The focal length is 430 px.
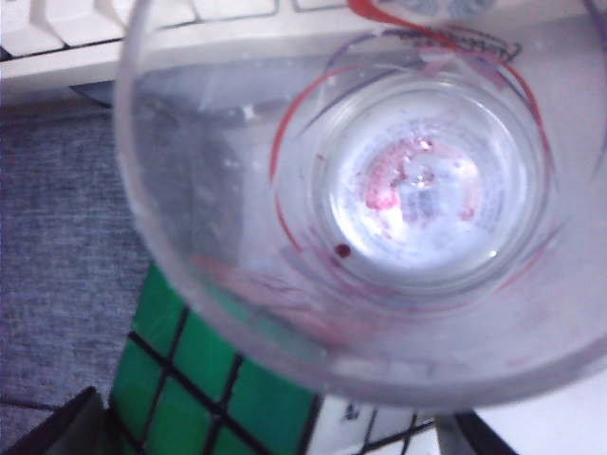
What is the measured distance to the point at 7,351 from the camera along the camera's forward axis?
0.149 m

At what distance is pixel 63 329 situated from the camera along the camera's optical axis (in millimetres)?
143

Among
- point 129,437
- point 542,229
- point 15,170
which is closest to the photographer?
point 129,437

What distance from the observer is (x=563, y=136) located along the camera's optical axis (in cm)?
12.4

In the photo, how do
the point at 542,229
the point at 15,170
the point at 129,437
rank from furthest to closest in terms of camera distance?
1. the point at 15,170
2. the point at 542,229
3. the point at 129,437

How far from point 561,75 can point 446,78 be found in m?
0.032

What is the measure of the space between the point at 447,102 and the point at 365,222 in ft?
0.145

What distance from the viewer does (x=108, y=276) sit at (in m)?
0.139

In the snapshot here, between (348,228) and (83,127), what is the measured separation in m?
0.095

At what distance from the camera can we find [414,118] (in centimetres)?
13.5

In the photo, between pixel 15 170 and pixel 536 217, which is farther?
pixel 15 170

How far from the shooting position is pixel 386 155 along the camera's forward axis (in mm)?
138

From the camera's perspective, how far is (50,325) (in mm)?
144

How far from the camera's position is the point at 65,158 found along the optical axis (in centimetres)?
14.6

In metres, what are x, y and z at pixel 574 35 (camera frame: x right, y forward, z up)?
(0.075, 0.123, 0.054)

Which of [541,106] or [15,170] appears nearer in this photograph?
[541,106]

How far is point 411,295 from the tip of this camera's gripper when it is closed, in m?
0.056

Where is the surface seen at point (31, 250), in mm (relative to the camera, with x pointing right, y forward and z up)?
(-94, 148, -8)

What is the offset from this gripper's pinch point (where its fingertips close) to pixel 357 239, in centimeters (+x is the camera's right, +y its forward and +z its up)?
(2.4, 4.2, 3.3)

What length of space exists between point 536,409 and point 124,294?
12.7 cm

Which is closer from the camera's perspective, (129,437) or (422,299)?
(129,437)

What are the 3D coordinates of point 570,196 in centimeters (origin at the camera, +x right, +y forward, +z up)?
(7.4, 12.3, 0.8)

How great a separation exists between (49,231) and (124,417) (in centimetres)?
8.4

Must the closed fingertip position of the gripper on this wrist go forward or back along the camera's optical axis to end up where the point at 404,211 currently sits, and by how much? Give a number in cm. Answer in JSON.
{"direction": "forward", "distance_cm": 3.9}

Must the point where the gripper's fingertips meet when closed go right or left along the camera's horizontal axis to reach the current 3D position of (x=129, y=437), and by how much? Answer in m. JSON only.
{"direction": "left", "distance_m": 0.027}

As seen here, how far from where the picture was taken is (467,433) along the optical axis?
82mm

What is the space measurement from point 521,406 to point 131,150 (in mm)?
122
